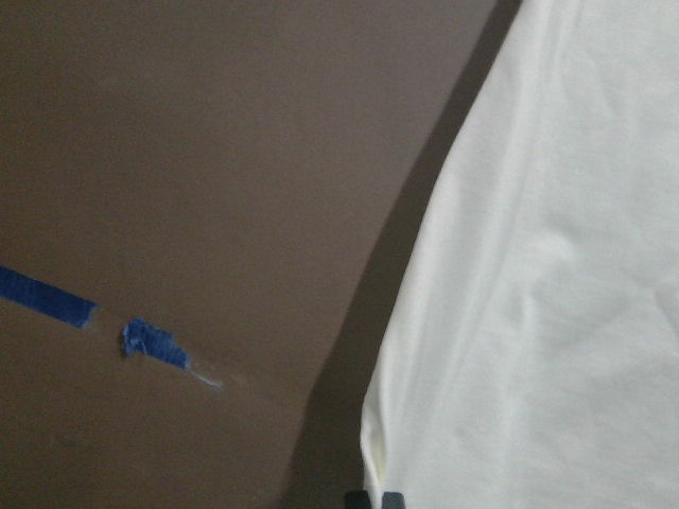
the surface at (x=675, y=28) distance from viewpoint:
7.0 inches.
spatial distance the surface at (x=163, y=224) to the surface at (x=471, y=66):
4.8 inches.
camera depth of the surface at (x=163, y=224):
6.7 inches.
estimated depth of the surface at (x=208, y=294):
6.7 inches.
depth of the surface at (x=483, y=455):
6.9 inches.
